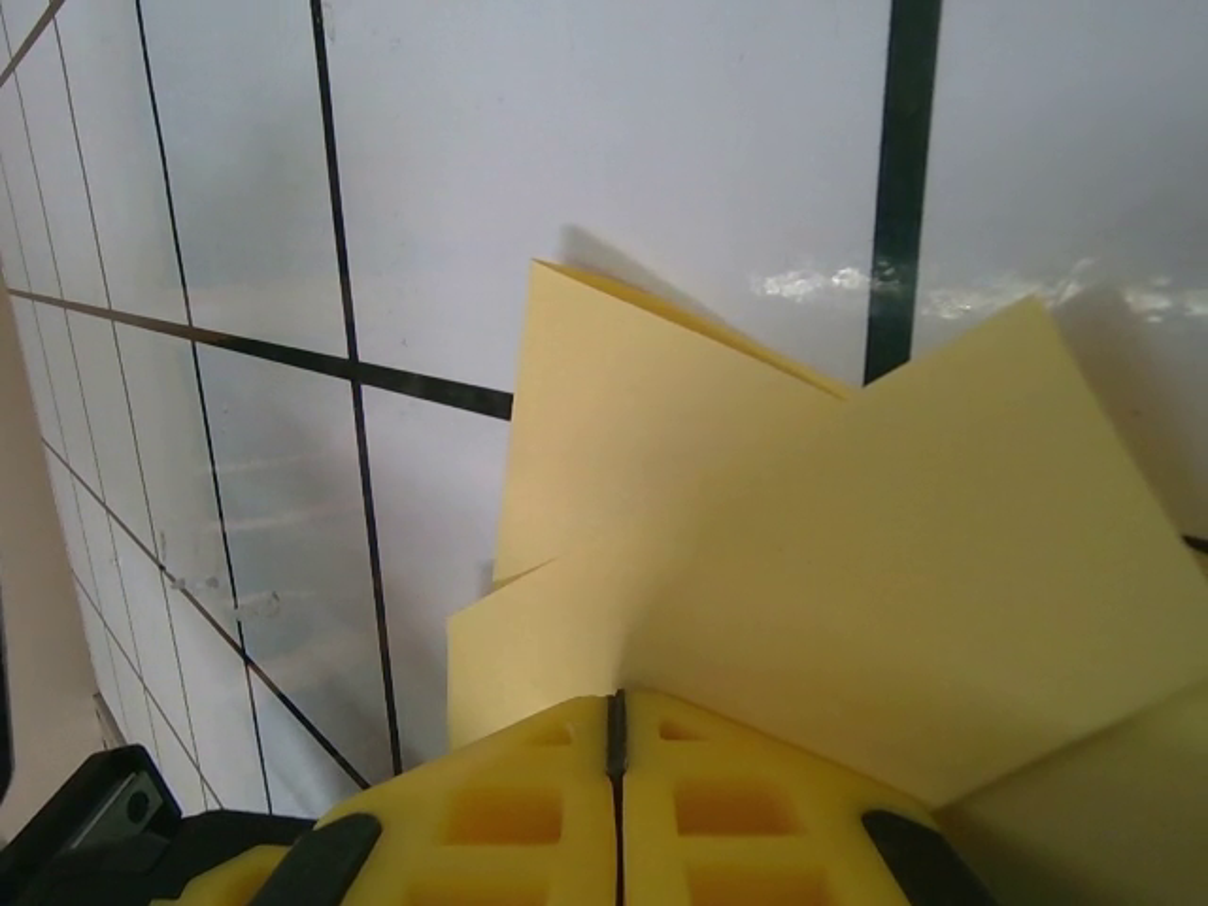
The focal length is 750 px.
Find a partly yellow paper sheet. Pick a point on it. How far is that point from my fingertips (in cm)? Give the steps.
Where the fingertips would meet: pixel (619, 736), depth: about 9.3 cm
Partly yellow paper sheet: pixel (933, 586), depth: about 6.1 cm
Forward = object depth - fingertip depth = 6.1 - 9.3 = -3.2 cm
Right of the fingertips: about 2.5 cm
Down from the fingertips: about -2.4 cm
Straight-line distance = sqrt(forward^2 + right^2 + down^2) = sqrt((-3.2)^2 + 2.5^2 + (-2.4)^2) = 4.7 cm
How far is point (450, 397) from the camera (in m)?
0.113
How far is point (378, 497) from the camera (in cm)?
13.8
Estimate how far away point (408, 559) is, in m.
0.134
